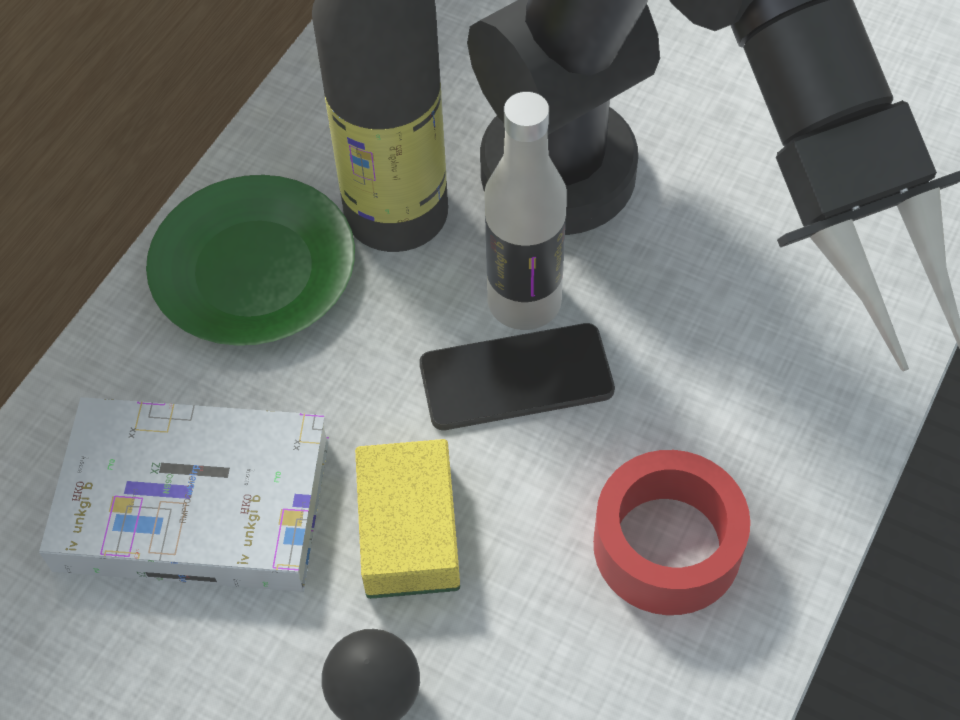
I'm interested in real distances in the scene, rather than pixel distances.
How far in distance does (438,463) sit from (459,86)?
399 mm

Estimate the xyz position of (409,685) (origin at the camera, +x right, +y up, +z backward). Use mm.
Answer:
(-47, -216, -990)

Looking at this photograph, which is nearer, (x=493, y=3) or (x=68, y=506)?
(x=68, y=506)

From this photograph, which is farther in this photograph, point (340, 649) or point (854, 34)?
point (340, 649)

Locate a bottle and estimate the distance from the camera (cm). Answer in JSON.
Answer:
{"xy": [525, 221], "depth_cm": 107.2}

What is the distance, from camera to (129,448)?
3.622ft

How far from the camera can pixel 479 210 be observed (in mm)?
1255

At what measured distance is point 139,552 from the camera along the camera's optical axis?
1.06 meters

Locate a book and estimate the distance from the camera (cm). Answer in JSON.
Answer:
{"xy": [187, 494], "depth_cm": 108.3}

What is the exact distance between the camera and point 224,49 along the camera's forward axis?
1.71 metres

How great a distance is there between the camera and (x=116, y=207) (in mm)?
1638

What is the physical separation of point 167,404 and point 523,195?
1.023ft

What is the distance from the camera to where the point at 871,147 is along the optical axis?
3.034 feet

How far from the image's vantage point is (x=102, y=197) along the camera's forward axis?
5.264ft

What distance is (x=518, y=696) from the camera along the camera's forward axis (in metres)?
1.03

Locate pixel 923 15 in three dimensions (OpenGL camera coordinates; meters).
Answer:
(0.404, 0.314, -1.361)

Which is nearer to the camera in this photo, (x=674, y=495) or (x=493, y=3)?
(x=674, y=495)

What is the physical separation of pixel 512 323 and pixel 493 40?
223 mm

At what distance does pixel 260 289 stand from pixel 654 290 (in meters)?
0.32
